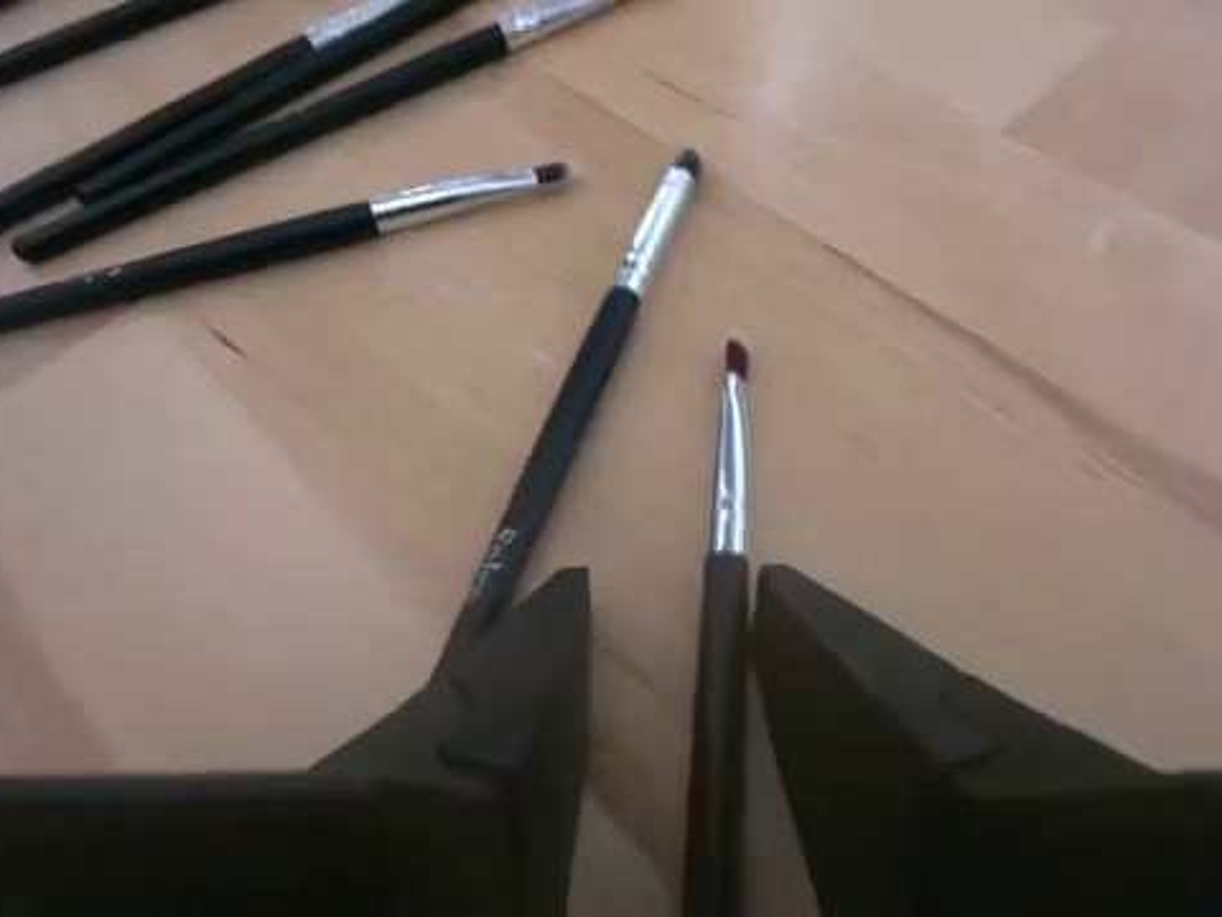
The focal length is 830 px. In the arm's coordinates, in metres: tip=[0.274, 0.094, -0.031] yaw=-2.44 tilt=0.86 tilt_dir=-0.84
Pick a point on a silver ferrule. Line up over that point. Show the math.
Silver ferrule: pixel (729, 520)
Where the gripper would land: (685, 604)
Error right in the picture ≈ 0.004 m
Error up in the picture ≈ 0.007 m
Picture right, in the arm's axes = (cos(yaw), sin(yaw)) = (cos(-2.44), sin(-2.44)) = (-0.764, -0.645)
Picture up, in the arm's axes = (-sin(yaw), cos(yaw)) = (0.645, -0.764)
Move = error right * picture right + error up * picture up = 0.004 * (-0.764, -0.645) + 0.007 * (0.645, -0.764) = (0.001, -0.008) m
New position = tip + move = (0.274, 0.094) + (0.001, -0.008) = (0.275, 0.086) m
Length of the move = sqrt(0.001^2 + (-0.008)^2) = 0.008 m
Lined up before moving (within 0.02 m)? 0.008 < 0.02, so yes
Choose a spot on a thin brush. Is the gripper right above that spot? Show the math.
Thin brush: pixel (339, 227)
Where the gripper would land: (685, 604)
Error right in the picture ≈ -0.052 m
Error up in the picture ≈ 0.057 m
Picture right, in the arm's axes = (cos(yaw), sin(yaw)) = (cos(-2.44), sin(-2.44)) = (-0.764, -0.645)
Picture up, in the arm's axes = (-sin(yaw), cos(yaw)) = (0.645, -0.764)
Move = error right * picture right + error up * picture up = -0.052 * (-0.764, -0.645) + 0.057 * (0.645, -0.764) = (0.076, -0.010) m
New position = tip + move = (0.274, 0.094) + (0.076, -0.010) = (0.350, 0.084) m
Length of the move = sqrt(0.076^2 + (-0.010)^2) = 0.077 m
Lined up (within 0.02 m)? 0.077 >= 0.02, so no
